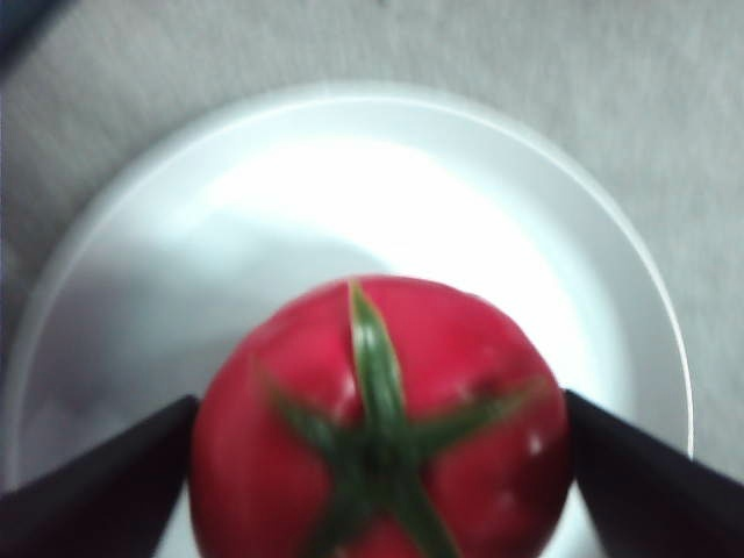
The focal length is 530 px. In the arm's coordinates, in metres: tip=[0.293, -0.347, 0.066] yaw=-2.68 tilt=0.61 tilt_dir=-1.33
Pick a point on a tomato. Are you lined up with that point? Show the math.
Tomato: pixel (386, 421)
Going straight down, the gripper lands at: (384, 406)
Offset right in the picture ~ -0.004 m
Offset up in the picture ~ -0.002 m
Picture right, in the arm's axes = (cos(yaw), sin(yaw)) = (cos(-2.68), sin(-2.68)) = (-0.895, -0.445)
Picture up, in the arm's axes = (-sin(yaw), cos(yaw)) = (0.445, -0.895)
Move = offset right * picture right + offset up * picture up = -0.004 * (-0.895, -0.445) + (-0.002) * (0.445, -0.895) = (0.003, 0.004) m
New position = tip + move = (0.293, -0.347) + (0.003, 0.004) = (0.296, -0.343) m
Length of the move = sqrt(0.003**2 + 0.004**2) = 0.005 m
Lined up (within 0.02 m)? 0.005 < 0.02, so yes
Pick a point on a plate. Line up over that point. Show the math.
Plate: pixel (298, 188)
Going straight down, the gripper lands at: (384, 406)
Offset right in the picture ~ -0.022 m
Offset up in the picture ~ 0.065 m
Picture right, in the arm's axes = (cos(yaw), sin(yaw)) = (cos(-2.68), sin(-2.68)) = (-0.895, -0.445)
Picture up, in the arm's axes = (-sin(yaw), cos(yaw)) = (0.445, -0.895)
Move = offset right * picture right + offset up * picture up = -0.022 * (-0.895, -0.445) + 0.065 * (0.445, -0.895) = (0.049, -0.048) m
New position = tip + move = (0.293, -0.347) + (0.049, -0.048) = (0.342, -0.395) m
Length of the move = sqrt(0.049**2 + (-0.048)**2) = 0.069 m
Lined up before moving (within 0.02 m)? 0.069 >= 0.02, so no
